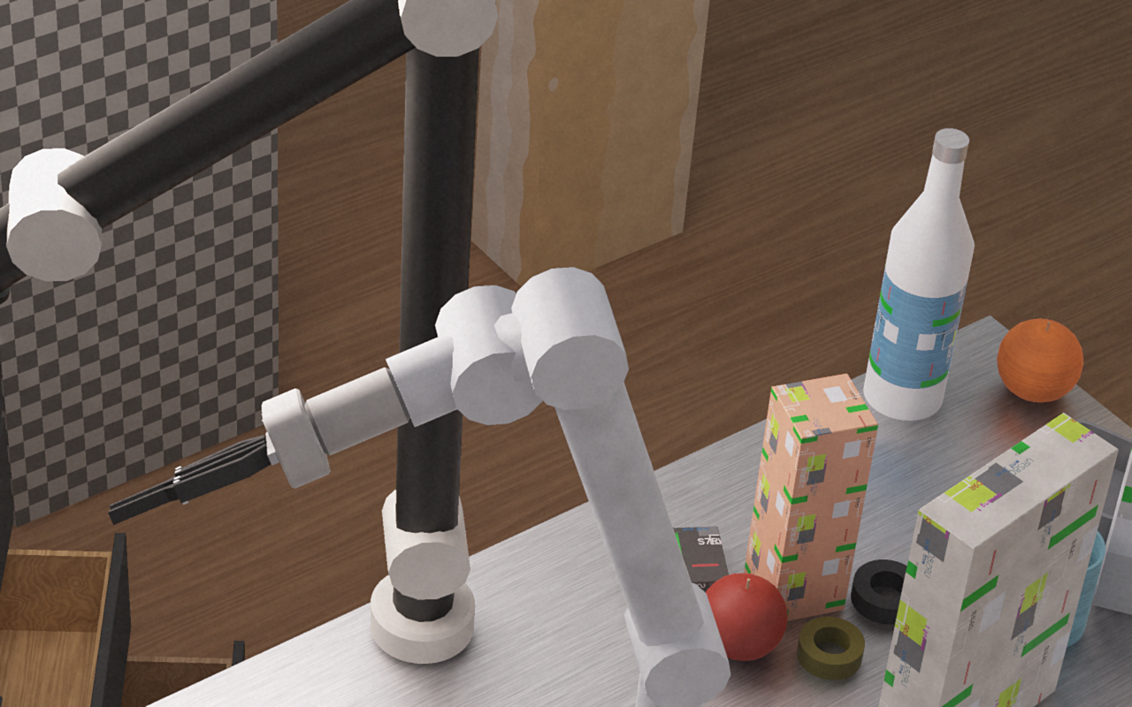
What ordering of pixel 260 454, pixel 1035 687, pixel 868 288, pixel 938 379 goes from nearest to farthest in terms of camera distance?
pixel 260 454 < pixel 1035 687 < pixel 938 379 < pixel 868 288

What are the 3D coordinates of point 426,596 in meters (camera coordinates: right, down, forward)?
(-0.115, 0.201, 2.278)

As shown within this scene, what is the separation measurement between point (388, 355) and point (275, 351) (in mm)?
252

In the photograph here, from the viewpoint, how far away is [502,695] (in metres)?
2.302

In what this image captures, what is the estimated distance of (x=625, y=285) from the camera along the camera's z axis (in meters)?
4.168

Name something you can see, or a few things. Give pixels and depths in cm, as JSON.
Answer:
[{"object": "box", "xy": [811, 492], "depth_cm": 229.0}]

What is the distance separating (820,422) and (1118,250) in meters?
2.168

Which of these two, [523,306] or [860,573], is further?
[860,573]

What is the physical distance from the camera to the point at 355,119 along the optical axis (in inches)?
175.05

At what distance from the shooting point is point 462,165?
201.1 centimetres

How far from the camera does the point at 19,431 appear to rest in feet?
11.772

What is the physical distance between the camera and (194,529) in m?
3.713

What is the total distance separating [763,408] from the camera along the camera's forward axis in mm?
3974

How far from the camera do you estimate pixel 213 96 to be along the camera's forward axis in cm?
195.9

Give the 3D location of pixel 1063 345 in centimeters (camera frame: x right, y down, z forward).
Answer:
(46.7, -0.8, 258.8)

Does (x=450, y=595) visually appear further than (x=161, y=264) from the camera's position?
No

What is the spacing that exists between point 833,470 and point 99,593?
42.47 inches

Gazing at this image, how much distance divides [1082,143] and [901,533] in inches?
85.64
